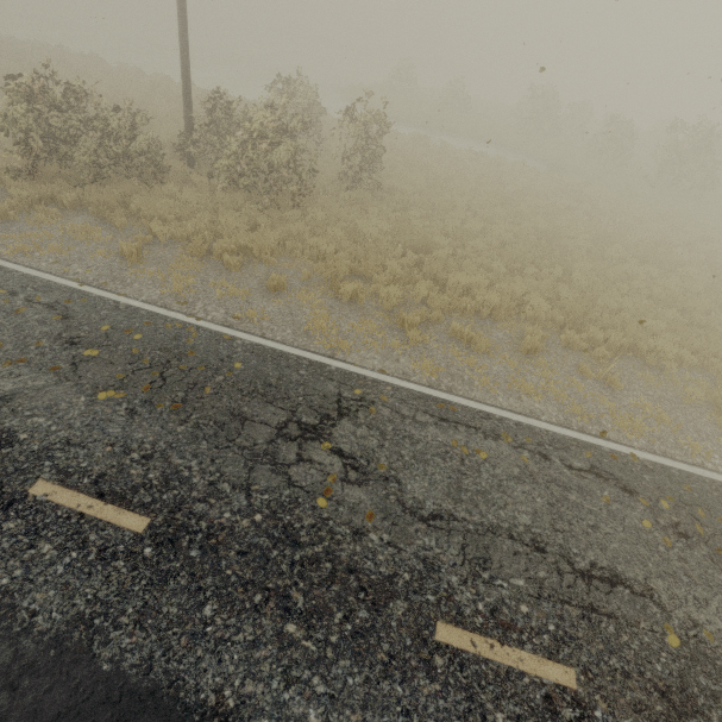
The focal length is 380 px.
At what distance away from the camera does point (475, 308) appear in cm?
907

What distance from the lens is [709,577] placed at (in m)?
5.01

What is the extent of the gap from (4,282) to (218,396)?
17.1ft

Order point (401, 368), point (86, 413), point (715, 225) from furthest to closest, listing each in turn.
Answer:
point (715, 225) → point (401, 368) → point (86, 413)

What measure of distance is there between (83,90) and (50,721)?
43.8ft

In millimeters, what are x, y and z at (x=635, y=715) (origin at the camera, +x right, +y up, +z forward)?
(2777, -3575, 3847)

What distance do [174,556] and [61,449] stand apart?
87.4 inches

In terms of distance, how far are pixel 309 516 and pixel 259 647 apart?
4.55ft

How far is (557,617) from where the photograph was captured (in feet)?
14.4

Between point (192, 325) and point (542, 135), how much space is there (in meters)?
30.1

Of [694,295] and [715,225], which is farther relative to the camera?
[715,225]

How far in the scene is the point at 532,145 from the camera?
81.3ft

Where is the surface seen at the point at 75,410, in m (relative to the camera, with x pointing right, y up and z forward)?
(-4.06, -0.71, 5.53)

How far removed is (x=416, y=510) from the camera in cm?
513

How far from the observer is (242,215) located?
11136 mm

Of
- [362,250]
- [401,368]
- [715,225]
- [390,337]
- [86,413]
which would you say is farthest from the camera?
[715,225]

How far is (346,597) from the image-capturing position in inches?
168

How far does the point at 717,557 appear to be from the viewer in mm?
5249

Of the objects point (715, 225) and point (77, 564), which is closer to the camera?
point (77, 564)

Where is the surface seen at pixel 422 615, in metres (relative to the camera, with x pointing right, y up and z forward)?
(0.69, -2.81, 4.24)

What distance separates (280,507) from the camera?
16.1 feet

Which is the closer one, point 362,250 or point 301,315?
point 301,315

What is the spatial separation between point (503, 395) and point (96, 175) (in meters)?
12.8
